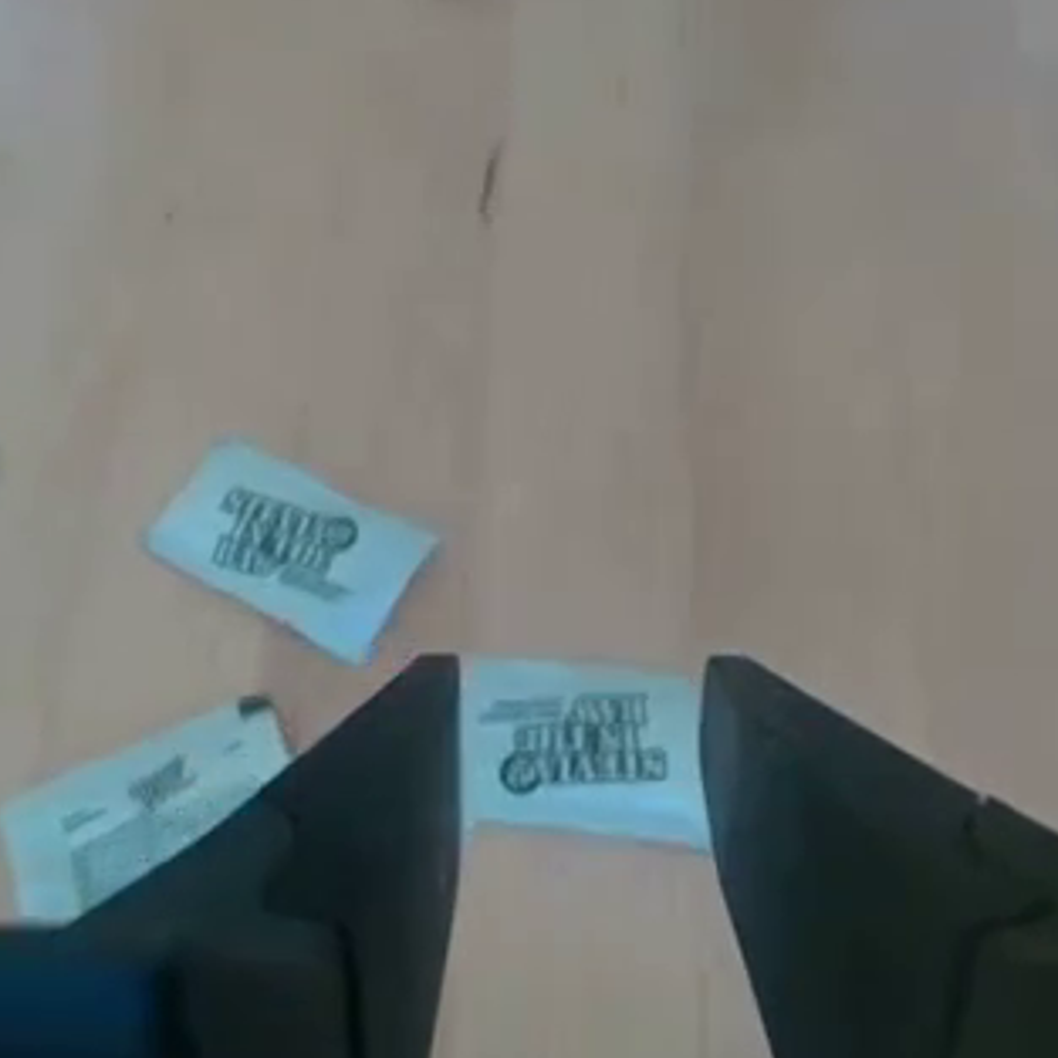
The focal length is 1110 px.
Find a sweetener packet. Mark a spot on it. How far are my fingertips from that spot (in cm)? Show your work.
Where the fingertips would meet: pixel (569, 734), depth ~ 10.9 cm
Sweetener packet: pixel (576, 748), depth ~ 22.8 cm
Ahead = object depth - fingertip depth = 22.8 - 10.9 = 11.9 cm
Right of the fingertips ~ 1.3 cm
Down from the fingertips ~ 2.3 cm
Total distance = sqrt(ahead**2 + right**2 + down**2) = sqrt(11.9**2 + 1.3**2 + 2.3**2) = 12.2 cm
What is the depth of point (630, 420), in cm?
26.1
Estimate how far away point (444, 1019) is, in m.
0.210
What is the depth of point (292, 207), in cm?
30.1
